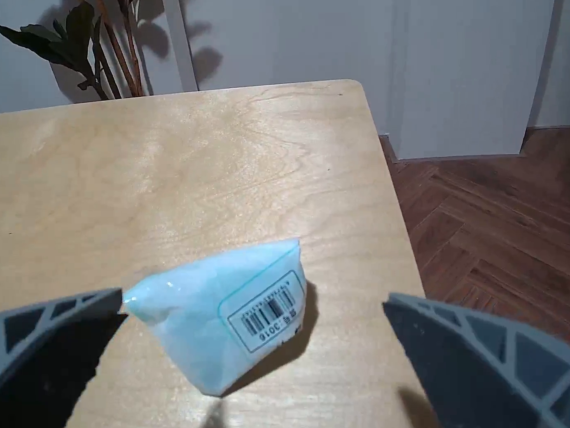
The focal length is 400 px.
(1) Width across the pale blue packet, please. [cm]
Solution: 5.2 centimetres
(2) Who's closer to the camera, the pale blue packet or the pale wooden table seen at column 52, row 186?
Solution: The pale blue packet
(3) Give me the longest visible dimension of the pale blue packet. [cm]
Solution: 7.7 centimetres
